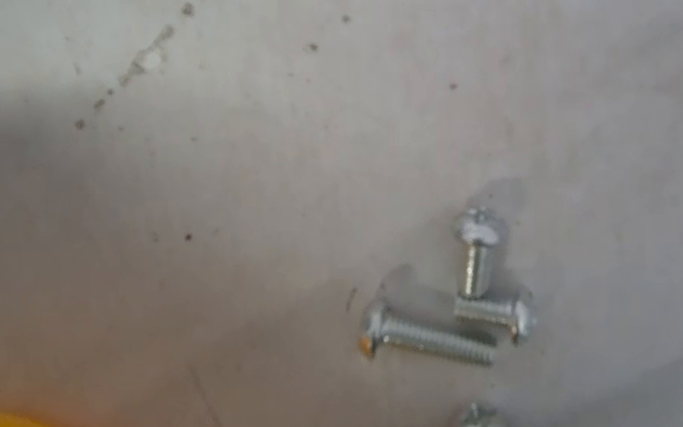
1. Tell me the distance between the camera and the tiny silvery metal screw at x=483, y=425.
3.7 in or so.
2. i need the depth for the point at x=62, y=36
Maybe 4.1 in.
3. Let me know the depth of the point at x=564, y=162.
Approximately 3.1 in.
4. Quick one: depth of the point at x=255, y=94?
Looks like 3.8 in.
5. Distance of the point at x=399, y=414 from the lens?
The depth is 4.0 in.
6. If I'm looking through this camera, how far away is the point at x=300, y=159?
I'd say 3.8 in.
